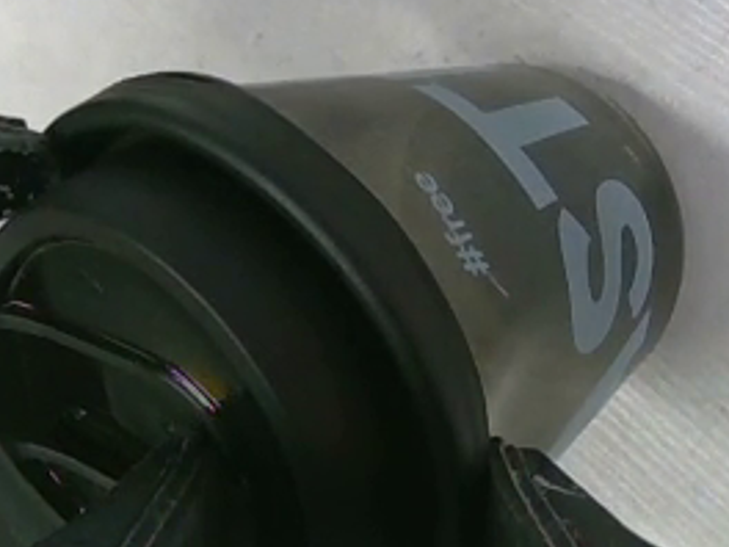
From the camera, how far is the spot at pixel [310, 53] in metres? 0.252 metres
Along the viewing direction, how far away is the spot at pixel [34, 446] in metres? 0.161 metres
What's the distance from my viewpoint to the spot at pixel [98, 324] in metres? 0.143 metres
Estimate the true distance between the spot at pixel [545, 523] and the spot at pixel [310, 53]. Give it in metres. 0.165 metres
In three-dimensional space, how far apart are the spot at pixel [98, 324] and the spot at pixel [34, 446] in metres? 0.030 metres
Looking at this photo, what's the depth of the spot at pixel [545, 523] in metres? 0.109 metres
